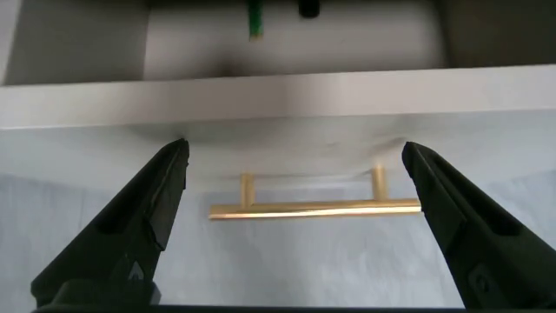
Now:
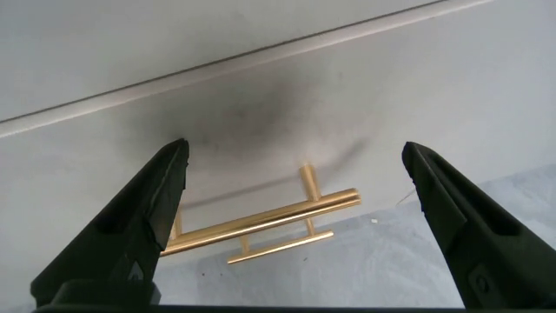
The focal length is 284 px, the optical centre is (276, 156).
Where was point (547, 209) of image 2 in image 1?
[524, 198]
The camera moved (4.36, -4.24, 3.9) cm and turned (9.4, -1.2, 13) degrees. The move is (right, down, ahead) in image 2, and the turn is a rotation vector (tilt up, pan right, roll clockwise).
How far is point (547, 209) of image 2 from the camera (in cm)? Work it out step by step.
Same point in image 1: (524, 198)
Lens distortion: small
Without the rotation = (524, 198) rotated by (-9.4, 1.2, -13) degrees = (549, 187)
Shift in y = 187 − 209 = -22 px
Pixels from centre = 187 − 156 = 31 px
Depth = (focal length × move down − pixels from centre × move ahead) ÷ shift = (284 × (-4.24) − 31 × 3.9) ÷ (-22) = (-1204.16 − 120.9) ÷ (-22) = -1325.06 ÷ (-22) = 60.2 cm
